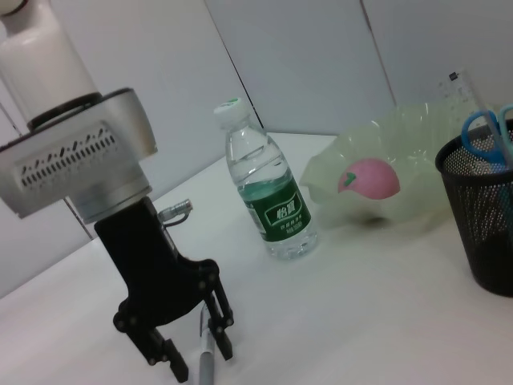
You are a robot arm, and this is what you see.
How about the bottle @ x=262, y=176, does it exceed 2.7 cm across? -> yes
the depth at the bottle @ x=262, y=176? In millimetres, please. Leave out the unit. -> 489
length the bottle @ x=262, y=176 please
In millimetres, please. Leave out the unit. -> 180
